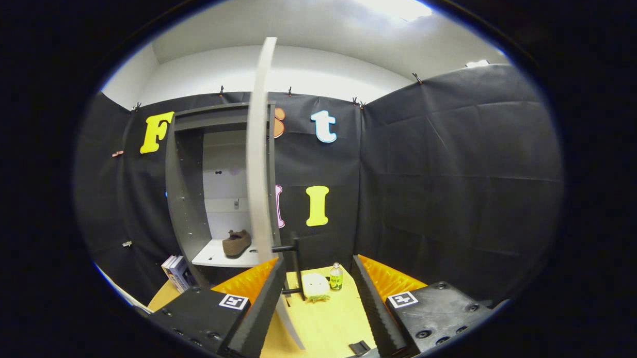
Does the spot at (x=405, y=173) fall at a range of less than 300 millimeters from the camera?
No.
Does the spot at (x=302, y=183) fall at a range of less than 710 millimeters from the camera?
No.
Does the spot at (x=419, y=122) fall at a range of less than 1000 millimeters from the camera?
Yes.
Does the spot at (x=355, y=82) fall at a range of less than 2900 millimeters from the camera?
Yes.
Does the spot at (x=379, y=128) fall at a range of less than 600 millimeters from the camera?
No.
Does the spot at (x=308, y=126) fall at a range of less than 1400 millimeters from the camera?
Yes.
